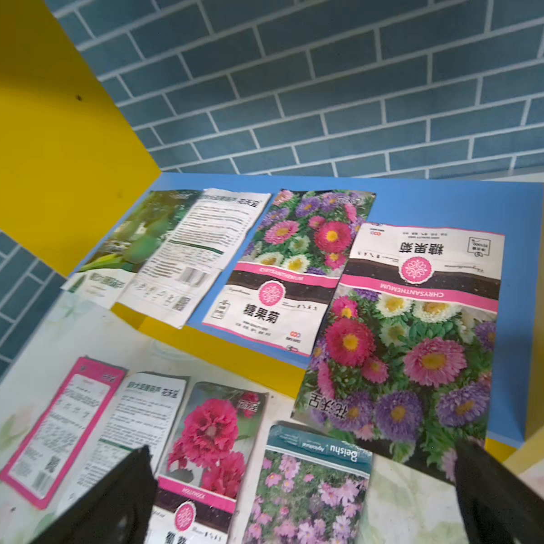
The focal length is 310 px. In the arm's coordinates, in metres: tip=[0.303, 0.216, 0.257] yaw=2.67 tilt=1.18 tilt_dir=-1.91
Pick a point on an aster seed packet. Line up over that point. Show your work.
Aster seed packet: pixel (395, 388)
Going straight down, the gripper lands at: (382, 523)
Offset right in the image ≈ 0.033 m
Offset up in the image ≈ 0.056 m
Image right, in the arm's axes = (cos(yaw), sin(yaw)) = (cos(2.67), sin(2.67)) = (-0.891, 0.454)
Image up, in the arm's axes = (-sin(yaw), cos(yaw)) = (-0.454, -0.891)
Move = offset right * image right + offset up * image up = 0.033 * (-0.891, 0.454) + 0.056 * (-0.454, -0.891) = (-0.055, -0.035) m
Goal = tip + move = (0.303, 0.216) + (-0.055, -0.035) = (0.248, 0.181) m
Length of the move = sqrt((-0.055)^2 + (-0.035)^2) = 0.065 m
Lined up to begin with (within 0.02 m)? 0.065 >= 0.02, so no
